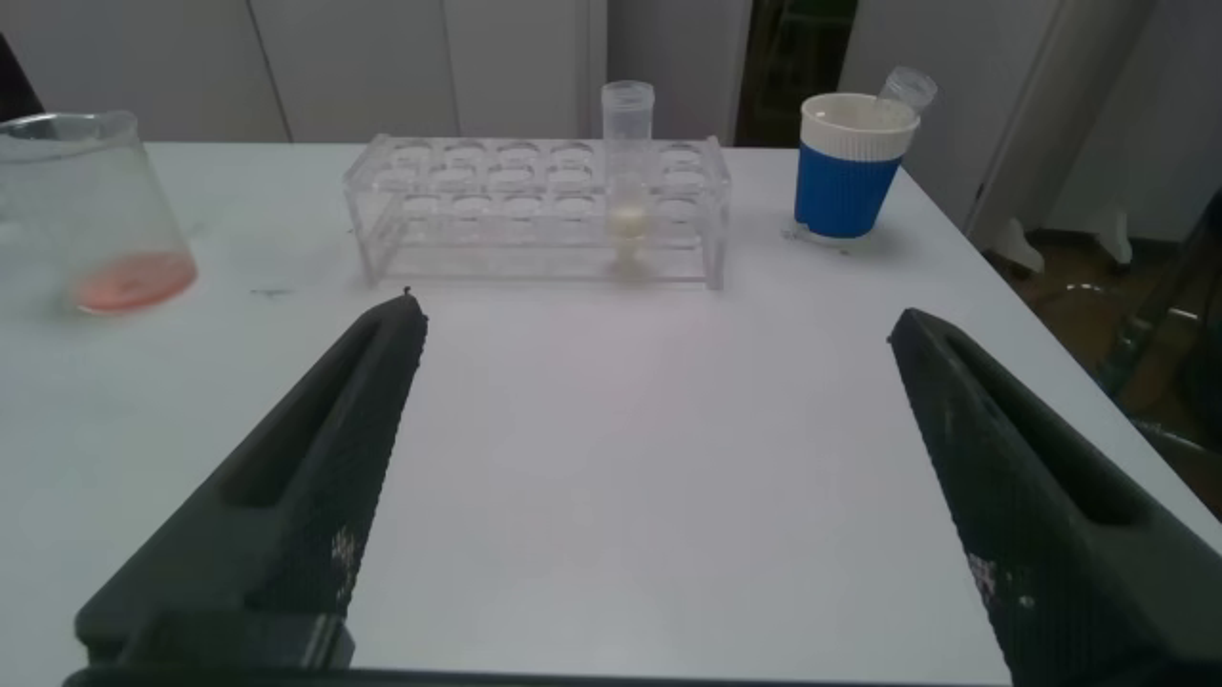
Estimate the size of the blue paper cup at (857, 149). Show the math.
Actual size ≈ 10.3 cm
Endpoints: (851, 239), (862, 95)
Size in pixels = √((862 - 851)² + (239 - 95)²) = 144 px
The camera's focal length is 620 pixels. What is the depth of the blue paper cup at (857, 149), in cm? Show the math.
Depth = focal length · actual size / size in pixels = 620 · 10.3 / 144 = 44.3 cm
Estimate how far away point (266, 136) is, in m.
1.382
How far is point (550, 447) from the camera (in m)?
0.306
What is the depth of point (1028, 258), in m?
1.671
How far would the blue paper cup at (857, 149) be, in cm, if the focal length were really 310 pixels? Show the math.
Depth = focal length · actual size / size in pixels = 310 · 10.3 / 144 = 22.2 cm
